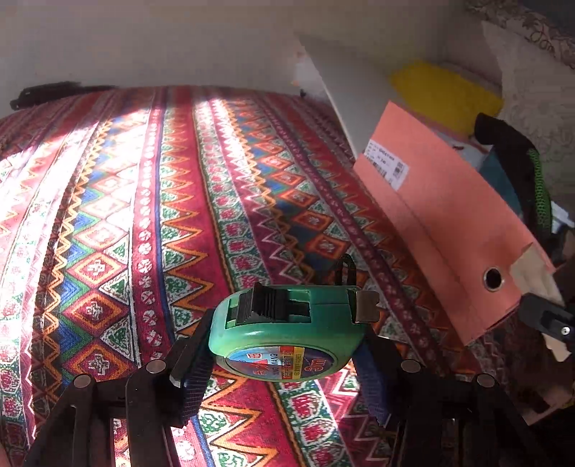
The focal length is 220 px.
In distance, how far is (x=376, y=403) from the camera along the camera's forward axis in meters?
0.062

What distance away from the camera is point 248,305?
82mm

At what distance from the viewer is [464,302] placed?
0.595 ft

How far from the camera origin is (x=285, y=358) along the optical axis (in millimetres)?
84

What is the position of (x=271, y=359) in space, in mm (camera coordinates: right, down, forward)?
(-7, 50, 85)

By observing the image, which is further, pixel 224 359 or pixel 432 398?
pixel 224 359

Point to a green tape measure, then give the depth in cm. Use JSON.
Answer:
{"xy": [288, 331], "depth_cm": 7.6}

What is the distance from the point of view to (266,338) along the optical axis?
76mm

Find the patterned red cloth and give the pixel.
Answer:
(144,216)

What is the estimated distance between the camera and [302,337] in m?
0.076

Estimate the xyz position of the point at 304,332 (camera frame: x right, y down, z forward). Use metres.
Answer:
(0.006, 0.034, 0.077)

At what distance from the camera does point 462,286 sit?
7.23 inches

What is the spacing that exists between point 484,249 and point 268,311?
0.210 m

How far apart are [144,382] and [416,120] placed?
12.37 inches

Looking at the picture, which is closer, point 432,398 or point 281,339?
point 432,398

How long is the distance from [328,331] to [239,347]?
34mm

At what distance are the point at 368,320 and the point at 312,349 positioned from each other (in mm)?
25

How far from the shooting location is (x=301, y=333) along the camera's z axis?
0.076 metres
